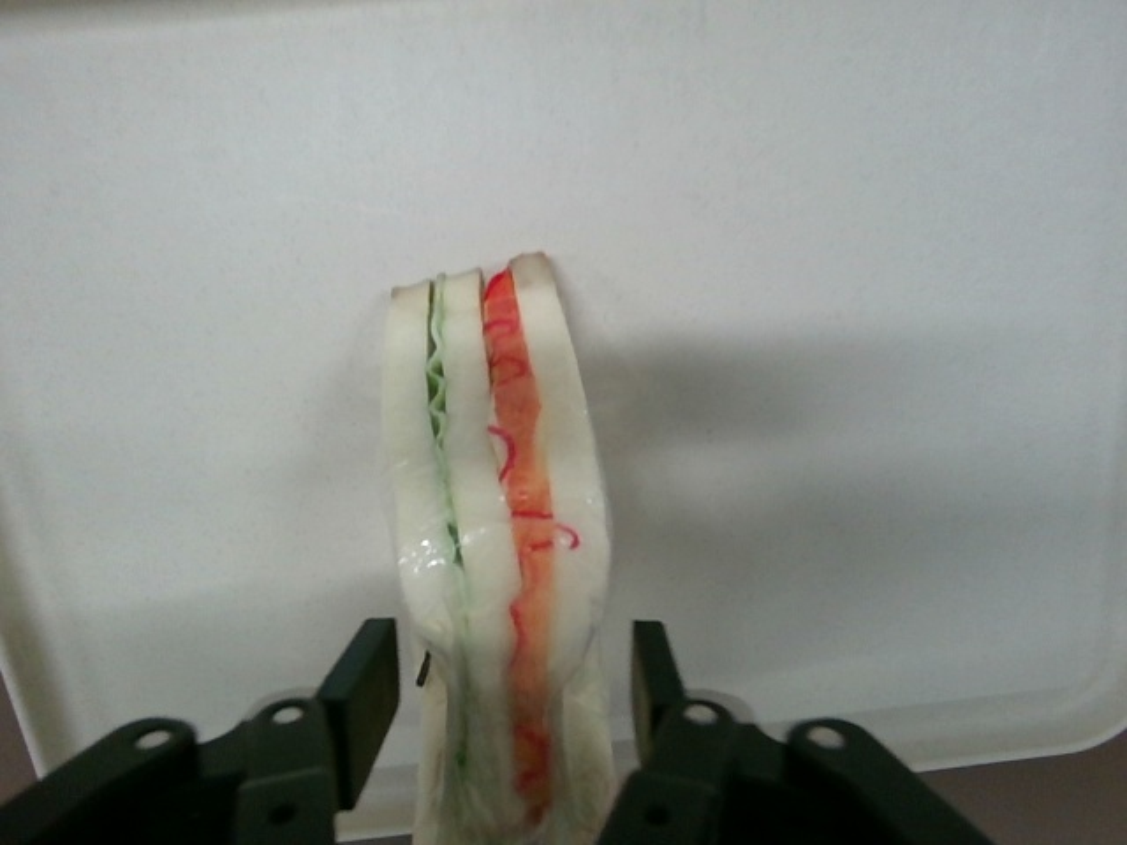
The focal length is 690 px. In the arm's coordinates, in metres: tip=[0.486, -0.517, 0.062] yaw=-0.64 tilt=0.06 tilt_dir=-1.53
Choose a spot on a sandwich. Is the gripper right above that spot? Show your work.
Sandwich: pixel (500, 527)
Spot straight below the gripper: (517, 650)
Gap right in the picture ≈ -0.002 m
Gap up in the picture ≈ 0.035 m
Picture right, in the arm's axes = (cos(yaw), sin(yaw)) = (cos(-0.64), sin(-0.64)) = (0.802, -0.597)
Picture up, in the arm's axes = (-sin(yaw), cos(yaw)) = (0.597, 0.802)
Move = gap right × picture right + gap up × picture up = -0.002 × (0.802, -0.597) + 0.035 × (0.597, 0.802) = (0.019, 0.029) m
Goal = tip + move = (0.486, -0.517) + (0.019, 0.029) = (0.505, -0.488) m
Distance to move = √(0.019² + 0.029²) = 0.035 m
Lined up (within 0.02 m)? 0.035 ≥ 0.02, so no
